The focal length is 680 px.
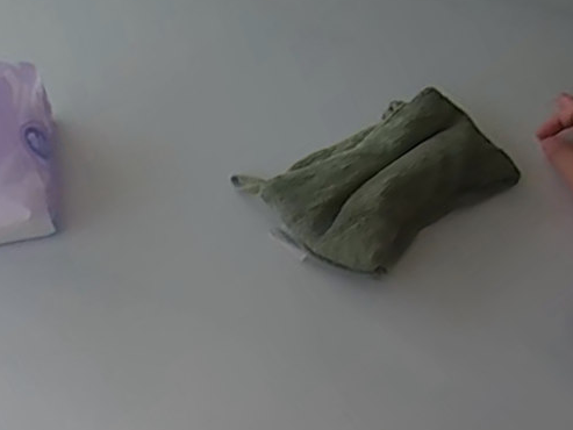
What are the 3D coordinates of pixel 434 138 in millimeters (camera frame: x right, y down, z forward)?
(120, -62, 553)

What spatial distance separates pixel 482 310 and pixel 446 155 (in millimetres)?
125

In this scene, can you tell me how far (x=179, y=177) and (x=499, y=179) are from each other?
0.878 feet

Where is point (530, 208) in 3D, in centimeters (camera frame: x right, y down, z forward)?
(20.5, -0.5, 56.8)

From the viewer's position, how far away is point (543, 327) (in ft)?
1.57

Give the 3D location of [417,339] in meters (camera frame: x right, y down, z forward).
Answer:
(0.096, 0.091, 0.493)

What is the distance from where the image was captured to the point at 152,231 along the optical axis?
552mm

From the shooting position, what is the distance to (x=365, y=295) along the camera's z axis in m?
0.49

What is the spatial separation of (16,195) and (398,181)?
0.886 feet

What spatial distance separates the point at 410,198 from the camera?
51.5cm

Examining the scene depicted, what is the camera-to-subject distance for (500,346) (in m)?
0.48

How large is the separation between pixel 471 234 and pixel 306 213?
0.481 feet

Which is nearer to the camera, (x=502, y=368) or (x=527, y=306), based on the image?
(x=502, y=368)

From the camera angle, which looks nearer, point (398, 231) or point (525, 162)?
point (398, 231)

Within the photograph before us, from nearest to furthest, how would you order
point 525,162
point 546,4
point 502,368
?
point 502,368 < point 525,162 < point 546,4

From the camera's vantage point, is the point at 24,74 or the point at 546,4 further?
the point at 546,4

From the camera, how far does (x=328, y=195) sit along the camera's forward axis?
1.671 ft

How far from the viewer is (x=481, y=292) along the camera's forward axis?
53.6 centimetres

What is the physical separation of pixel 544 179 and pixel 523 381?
0.19 meters

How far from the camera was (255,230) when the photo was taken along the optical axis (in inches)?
21.17

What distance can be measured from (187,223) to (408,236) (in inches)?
6.99

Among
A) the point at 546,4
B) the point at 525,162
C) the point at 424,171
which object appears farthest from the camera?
the point at 546,4

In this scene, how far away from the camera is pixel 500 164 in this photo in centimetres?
56.0
